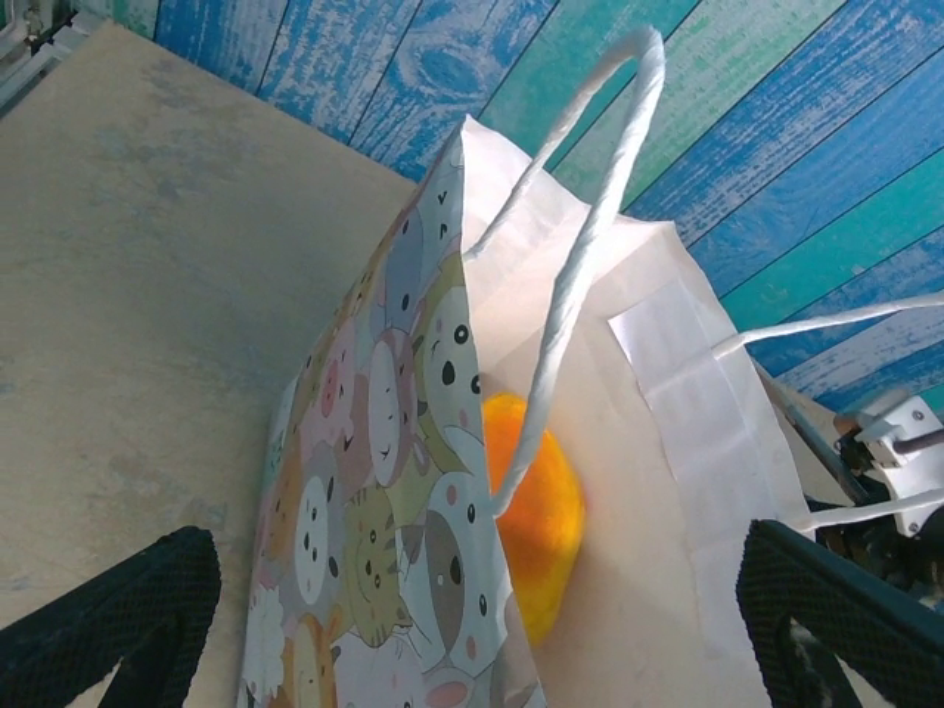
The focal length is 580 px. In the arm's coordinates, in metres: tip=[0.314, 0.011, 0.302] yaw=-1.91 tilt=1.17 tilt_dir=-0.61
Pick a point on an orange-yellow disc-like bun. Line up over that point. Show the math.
Orange-yellow disc-like bun: at (542, 522)
Going straight down, the gripper lands at: (192, 695)
Offset right in the image: about 0.113 m
Offset up in the image: about 0.064 m
Image right, in the arm's axes = (cos(yaw), sin(yaw)) = (cos(-1.91), sin(-1.91)) = (-0.333, -0.943)
Image up, in the arm's axes = (-sin(yaw), cos(yaw)) = (0.943, -0.333)
Move = offset right * image right + offset up * image up = 0.113 * (-0.333, -0.943) + 0.064 * (0.943, -0.333) = (0.023, -0.128) m
Target = tip + move = (0.314, 0.011) + (0.023, -0.128) = (0.337, -0.117) m
Length of the move = sqrt(0.023^2 + (-0.128)^2) = 0.130 m
Lined up before moving (within 0.02 m)? 0.130 >= 0.02, so no
